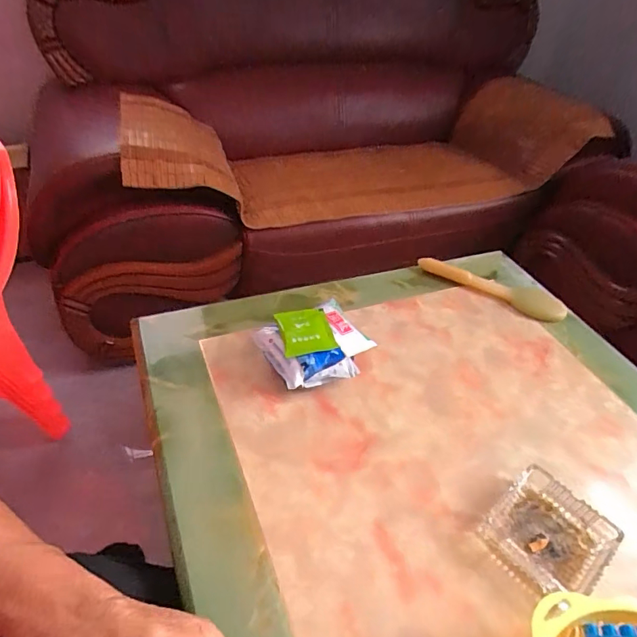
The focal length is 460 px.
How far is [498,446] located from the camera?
2.140 feet

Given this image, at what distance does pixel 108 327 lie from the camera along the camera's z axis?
1.214m

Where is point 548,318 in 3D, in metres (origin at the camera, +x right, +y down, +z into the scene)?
(0.434, 0.002, 0.879)

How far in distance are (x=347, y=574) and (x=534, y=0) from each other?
7.973 feet

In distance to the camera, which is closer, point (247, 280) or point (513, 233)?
point (247, 280)

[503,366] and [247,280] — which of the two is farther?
[247,280]

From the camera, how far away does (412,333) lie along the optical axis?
0.808 m

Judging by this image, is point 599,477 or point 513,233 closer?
point 599,477

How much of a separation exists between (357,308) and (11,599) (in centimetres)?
66.4

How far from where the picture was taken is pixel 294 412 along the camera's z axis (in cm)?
65.9

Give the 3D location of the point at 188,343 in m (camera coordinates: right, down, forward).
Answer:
(-0.213, 0.042, 0.740)

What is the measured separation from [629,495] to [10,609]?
0.695 metres

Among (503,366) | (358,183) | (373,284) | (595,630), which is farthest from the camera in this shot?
(358,183)

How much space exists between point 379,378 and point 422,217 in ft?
2.540

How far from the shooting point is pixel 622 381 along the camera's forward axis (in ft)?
2.559

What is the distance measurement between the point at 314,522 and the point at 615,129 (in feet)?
5.054

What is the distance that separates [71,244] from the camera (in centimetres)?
113.5

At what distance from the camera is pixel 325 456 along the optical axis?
24.12 inches

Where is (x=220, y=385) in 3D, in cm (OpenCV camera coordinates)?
(-14.7, 10.0, 67.6)

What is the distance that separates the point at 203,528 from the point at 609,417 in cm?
61.9

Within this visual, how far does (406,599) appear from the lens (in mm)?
489

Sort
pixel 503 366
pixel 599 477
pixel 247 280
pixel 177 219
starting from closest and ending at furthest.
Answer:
pixel 599 477
pixel 503 366
pixel 177 219
pixel 247 280

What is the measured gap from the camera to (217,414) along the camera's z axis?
0.624m
